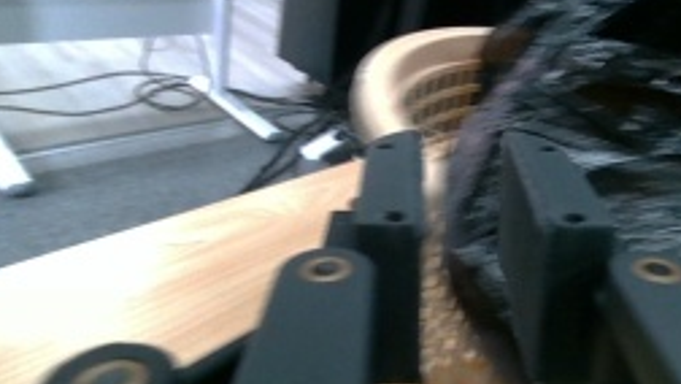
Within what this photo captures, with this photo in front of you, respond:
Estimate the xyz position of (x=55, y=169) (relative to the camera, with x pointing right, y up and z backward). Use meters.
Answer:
(-0.762, 0.061, -1.718)

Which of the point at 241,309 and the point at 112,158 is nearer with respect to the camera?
the point at 241,309

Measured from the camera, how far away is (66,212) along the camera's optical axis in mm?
1565

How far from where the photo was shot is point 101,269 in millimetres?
488

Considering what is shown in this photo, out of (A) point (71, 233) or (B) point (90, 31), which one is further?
(B) point (90, 31)

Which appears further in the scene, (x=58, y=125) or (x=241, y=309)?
(x=58, y=125)

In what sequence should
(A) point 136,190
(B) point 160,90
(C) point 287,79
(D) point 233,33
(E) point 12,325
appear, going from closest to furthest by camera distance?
(E) point 12,325, (A) point 136,190, (B) point 160,90, (C) point 287,79, (D) point 233,33

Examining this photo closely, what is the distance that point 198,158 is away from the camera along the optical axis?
6.171 feet

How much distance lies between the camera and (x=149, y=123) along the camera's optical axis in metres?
2.004

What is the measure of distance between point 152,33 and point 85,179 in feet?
1.833

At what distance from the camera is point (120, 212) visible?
1597 mm

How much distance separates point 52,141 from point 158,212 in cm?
44.7

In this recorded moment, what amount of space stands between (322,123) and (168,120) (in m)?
0.524

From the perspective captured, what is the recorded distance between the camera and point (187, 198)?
1.689m

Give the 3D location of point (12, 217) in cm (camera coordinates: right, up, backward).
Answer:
(-76.9, -6.2, -151.5)

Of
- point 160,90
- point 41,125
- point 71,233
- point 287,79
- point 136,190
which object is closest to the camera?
point 71,233

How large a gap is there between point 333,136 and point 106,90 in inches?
31.18

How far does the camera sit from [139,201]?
64.82 inches

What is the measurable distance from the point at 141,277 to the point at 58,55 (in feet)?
7.011

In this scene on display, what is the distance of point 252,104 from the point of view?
226.7 centimetres

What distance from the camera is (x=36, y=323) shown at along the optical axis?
0.433 m

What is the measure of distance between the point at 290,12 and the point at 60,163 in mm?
980

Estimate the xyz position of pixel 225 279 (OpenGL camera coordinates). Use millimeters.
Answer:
(-91, -72, -495)
